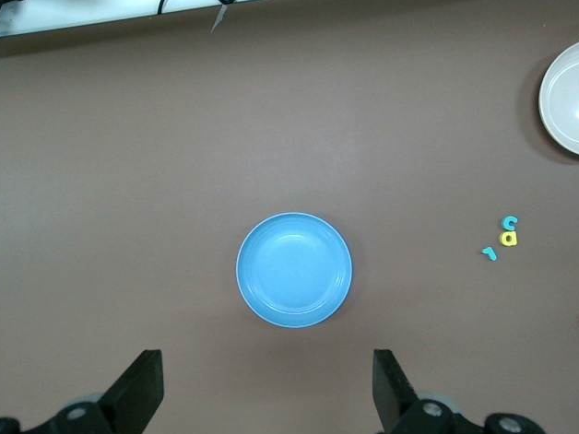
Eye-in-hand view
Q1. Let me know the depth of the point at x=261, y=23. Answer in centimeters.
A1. 63.5 cm.

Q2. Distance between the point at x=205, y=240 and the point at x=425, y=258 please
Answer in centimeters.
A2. 38.9 cm.

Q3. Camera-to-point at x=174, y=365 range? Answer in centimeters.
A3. 64.0 cm.

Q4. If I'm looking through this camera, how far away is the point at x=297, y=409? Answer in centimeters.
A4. 62.8 cm.

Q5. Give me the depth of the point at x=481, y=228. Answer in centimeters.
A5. 61.4 cm.

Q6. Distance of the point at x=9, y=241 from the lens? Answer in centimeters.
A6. 65.6 cm.

